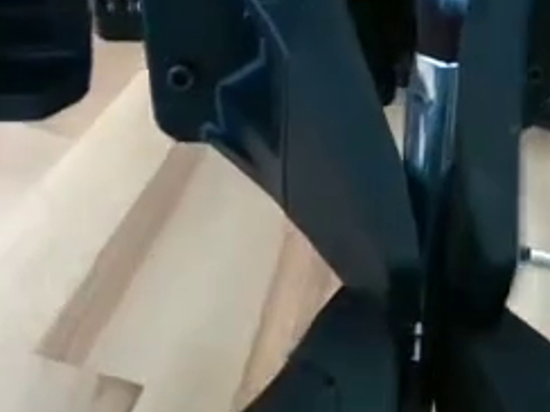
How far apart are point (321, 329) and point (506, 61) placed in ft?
0.150

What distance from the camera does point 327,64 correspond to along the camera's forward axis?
9.9 centimetres

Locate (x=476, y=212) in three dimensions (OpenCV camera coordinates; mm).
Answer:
(25, 1, 87)

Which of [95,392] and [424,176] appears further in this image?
[95,392]

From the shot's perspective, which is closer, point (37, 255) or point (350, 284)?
point (350, 284)

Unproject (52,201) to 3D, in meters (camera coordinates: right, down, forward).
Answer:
(-0.101, -0.003, 0.349)

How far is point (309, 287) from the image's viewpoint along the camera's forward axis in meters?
0.331

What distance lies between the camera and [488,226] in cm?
8.6

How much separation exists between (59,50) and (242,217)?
21.3 centimetres

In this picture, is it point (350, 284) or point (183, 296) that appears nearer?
point (350, 284)

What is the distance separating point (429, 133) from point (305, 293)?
238 millimetres

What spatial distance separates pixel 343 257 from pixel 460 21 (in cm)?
3.6

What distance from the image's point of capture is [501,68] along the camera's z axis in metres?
0.098

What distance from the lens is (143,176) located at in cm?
37.2

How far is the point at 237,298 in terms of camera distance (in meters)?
0.320

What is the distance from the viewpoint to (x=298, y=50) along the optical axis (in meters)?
0.100

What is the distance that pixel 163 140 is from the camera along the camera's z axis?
397mm

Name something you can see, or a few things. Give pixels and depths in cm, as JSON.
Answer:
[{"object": "makeup brush", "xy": [431, 102], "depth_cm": 9.5}]
